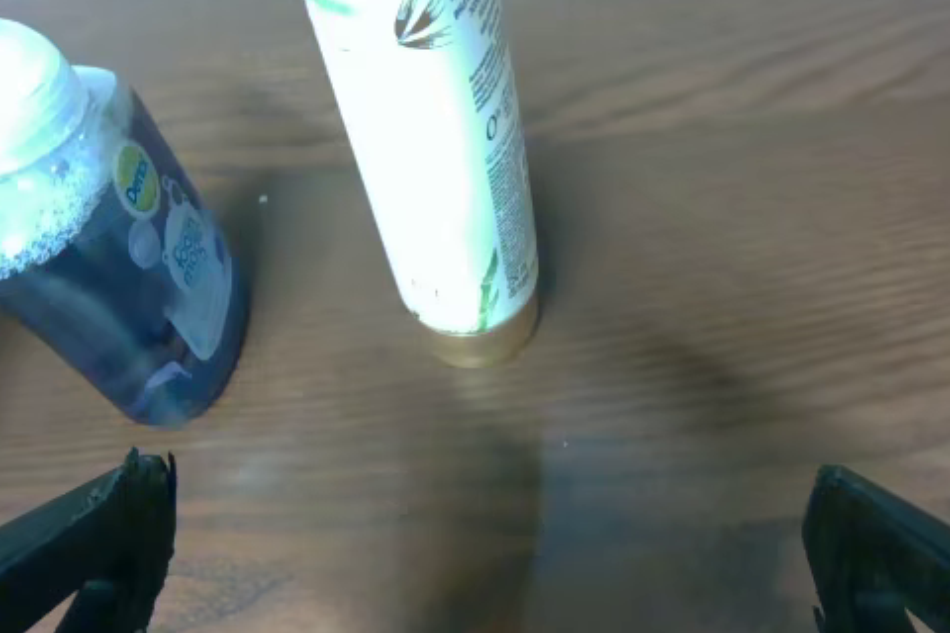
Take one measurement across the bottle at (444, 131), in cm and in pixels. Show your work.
Real size: about 4.3 cm
Endpoints: (355, 152), (518, 115)
Size in the image = sqrt((518 - 355)^2 + (152 - 115)^2) = 167 px
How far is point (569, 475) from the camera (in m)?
0.208
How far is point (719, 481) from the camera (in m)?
0.203
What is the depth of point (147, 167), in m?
0.190
